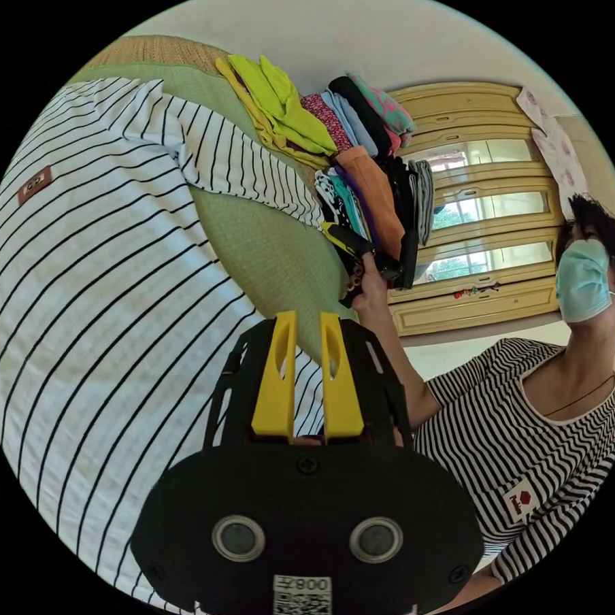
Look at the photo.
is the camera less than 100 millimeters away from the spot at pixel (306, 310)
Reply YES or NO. NO.
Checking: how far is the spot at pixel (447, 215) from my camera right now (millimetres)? 995 millimeters.
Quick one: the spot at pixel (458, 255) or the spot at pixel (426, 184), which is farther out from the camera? The spot at pixel (458, 255).
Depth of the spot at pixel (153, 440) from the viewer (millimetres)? 96 millimeters.
